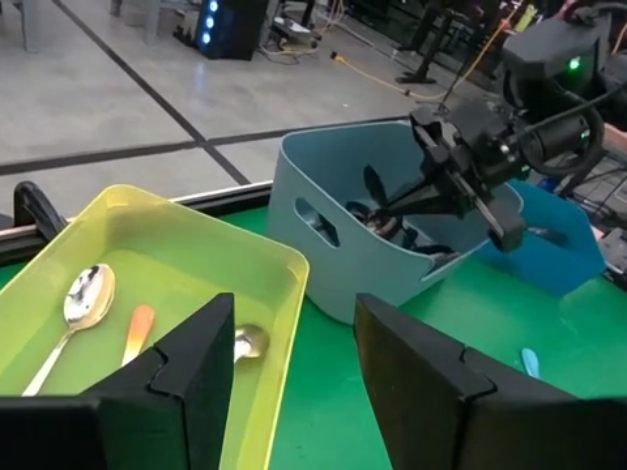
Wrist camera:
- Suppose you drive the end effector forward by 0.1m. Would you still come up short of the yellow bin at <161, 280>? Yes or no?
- yes
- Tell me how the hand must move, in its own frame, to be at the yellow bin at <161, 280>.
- left: 0.098m, down: 0.111m, forward: 0.253m
